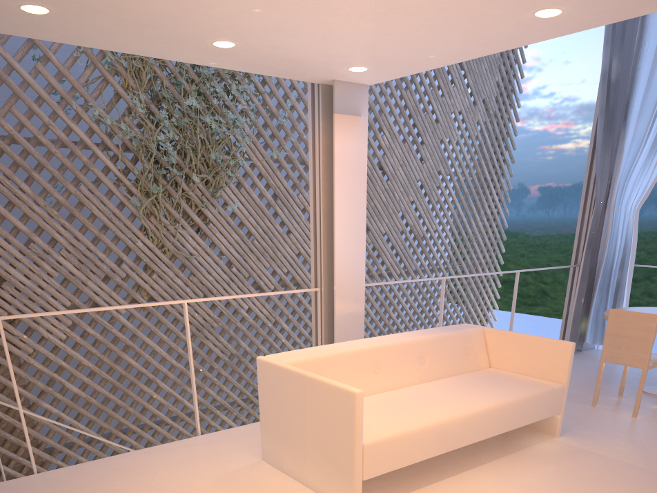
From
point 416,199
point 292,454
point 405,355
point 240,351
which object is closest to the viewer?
point 292,454

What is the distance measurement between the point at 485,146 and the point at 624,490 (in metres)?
4.55

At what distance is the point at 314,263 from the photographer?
238 cm

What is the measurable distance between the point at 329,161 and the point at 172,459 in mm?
1222

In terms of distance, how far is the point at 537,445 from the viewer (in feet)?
6.25

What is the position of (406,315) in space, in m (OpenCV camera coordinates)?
(0.69, 0.58, 5.15)

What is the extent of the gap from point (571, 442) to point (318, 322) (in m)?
1.08

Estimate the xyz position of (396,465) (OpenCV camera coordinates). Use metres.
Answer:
(0.19, 0.57, 1.48)

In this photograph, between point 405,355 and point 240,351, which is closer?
point 405,355

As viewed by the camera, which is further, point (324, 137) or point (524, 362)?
point (324, 137)

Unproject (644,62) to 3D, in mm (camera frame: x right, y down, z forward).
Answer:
(1572, -845, 3338)

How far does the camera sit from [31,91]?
447 centimetres

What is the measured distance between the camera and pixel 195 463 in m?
1.76

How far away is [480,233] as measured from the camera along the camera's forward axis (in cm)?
587

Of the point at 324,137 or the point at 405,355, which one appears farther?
the point at 324,137

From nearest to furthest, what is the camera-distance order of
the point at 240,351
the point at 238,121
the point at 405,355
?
the point at 405,355 → the point at 238,121 → the point at 240,351

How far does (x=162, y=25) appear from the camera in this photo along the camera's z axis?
166cm

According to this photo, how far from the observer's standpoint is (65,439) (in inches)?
122

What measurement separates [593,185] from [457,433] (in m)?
2.27

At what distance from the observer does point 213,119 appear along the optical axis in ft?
12.3

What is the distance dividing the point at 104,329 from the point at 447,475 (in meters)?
2.34

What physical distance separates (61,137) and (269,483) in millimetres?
2241

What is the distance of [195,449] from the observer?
6.20 feet
